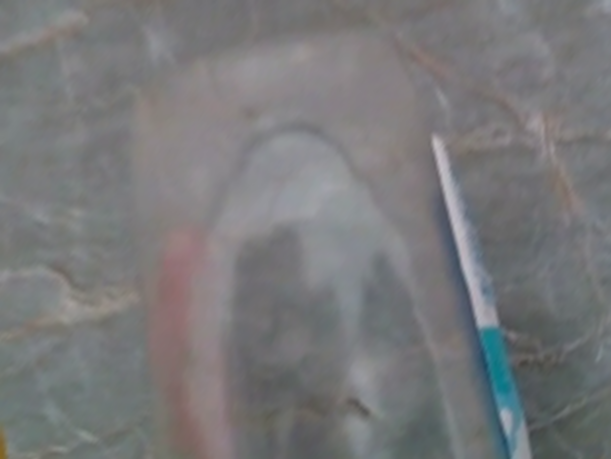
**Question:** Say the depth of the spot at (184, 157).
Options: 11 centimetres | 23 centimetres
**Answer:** 11 centimetres

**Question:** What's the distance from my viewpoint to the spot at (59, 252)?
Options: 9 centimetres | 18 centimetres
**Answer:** 18 centimetres

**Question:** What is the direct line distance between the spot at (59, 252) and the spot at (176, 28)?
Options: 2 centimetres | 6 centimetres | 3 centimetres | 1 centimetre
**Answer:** 6 centimetres

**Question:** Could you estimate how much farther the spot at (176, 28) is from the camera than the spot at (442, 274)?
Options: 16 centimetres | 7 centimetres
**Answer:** 7 centimetres

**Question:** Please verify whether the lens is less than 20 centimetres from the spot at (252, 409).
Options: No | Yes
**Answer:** Yes

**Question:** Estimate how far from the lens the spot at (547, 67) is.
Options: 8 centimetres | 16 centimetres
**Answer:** 16 centimetres

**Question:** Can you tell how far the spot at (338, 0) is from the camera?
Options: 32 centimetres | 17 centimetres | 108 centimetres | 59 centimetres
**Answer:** 17 centimetres

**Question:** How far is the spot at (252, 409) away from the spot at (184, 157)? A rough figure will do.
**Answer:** 4 centimetres

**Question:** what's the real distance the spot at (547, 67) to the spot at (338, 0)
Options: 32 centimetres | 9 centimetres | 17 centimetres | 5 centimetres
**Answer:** 5 centimetres

